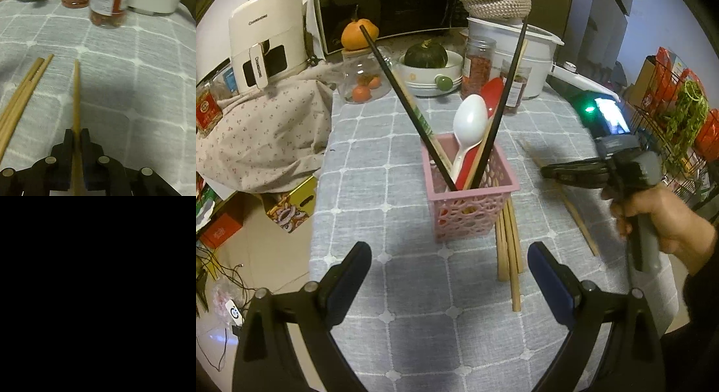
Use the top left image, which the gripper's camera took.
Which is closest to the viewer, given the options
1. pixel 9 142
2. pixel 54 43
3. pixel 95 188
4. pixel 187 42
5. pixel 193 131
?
pixel 95 188

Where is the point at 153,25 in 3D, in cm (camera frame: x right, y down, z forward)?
(10.1, -12.2, 20.4)

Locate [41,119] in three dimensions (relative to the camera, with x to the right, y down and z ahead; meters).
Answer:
(-0.056, 0.022, 0.128)

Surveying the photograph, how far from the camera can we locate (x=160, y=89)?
0.509ft

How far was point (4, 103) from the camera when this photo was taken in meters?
0.13

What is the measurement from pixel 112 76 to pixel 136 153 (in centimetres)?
8.6

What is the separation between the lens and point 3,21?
0.18 metres

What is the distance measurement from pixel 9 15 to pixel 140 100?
0.27 metres

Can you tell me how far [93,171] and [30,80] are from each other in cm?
11.9

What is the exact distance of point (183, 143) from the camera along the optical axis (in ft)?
0.43

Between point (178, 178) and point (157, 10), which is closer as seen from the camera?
point (178, 178)

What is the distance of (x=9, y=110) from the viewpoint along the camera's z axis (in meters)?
0.12

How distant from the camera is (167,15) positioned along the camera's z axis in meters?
0.23

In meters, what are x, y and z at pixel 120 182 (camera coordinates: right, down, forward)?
(0.013, 0.043, 0.062)

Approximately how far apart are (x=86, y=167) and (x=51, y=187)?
0.078ft

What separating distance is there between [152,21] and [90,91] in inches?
7.15

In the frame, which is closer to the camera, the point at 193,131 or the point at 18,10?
the point at 193,131

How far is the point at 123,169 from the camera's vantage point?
7.2 cm

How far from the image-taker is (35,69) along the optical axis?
0.15 metres

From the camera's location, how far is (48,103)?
0.444 ft

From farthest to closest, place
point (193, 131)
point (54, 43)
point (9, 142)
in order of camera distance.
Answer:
point (54, 43)
point (193, 131)
point (9, 142)

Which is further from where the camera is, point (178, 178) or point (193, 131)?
point (193, 131)

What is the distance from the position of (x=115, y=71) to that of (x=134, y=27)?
9.7 centimetres
